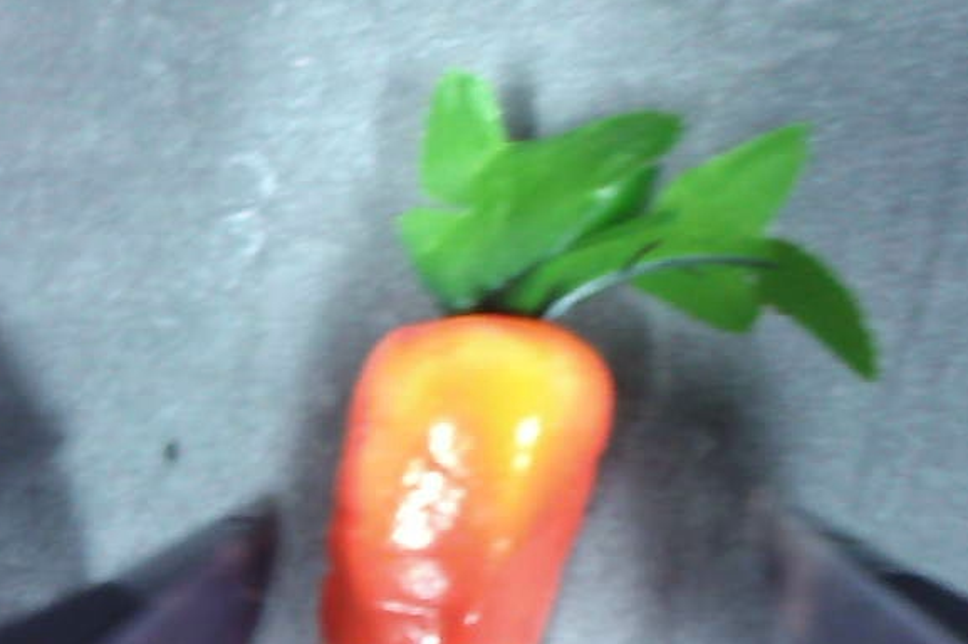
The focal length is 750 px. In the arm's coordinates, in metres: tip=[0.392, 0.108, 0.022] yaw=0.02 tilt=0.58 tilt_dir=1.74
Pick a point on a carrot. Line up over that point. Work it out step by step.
Carrot: pixel (460, 539)
Spot straight below the gripper: (522, 512)
Offset right in the picture ≈ -0.006 m
Offset up in the picture ≈ -0.004 m
Picture right, in the arm's axes = (cos(yaw), sin(yaw)) = (cos(0.02), sin(0.02)) = (1.000, 0.020)
Picture up, in the arm's axes = (-sin(yaw), cos(yaw)) = (-0.020, 1.000)
Move = offset right × picture right + offset up × picture up = -0.006 × (1.000, 0.020) + (-0.004) × (-0.020, 1.000) = (-0.006, -0.004) m
New position = tip + move = (0.392, 0.108) + (-0.006, -0.004) = (0.386, 0.104) m
Length of the move = √((-0.006)² + (-0.004)²) = 0.007 m
Lined up before the move (within 0.02 m)? 0.007 < 0.02, so yes
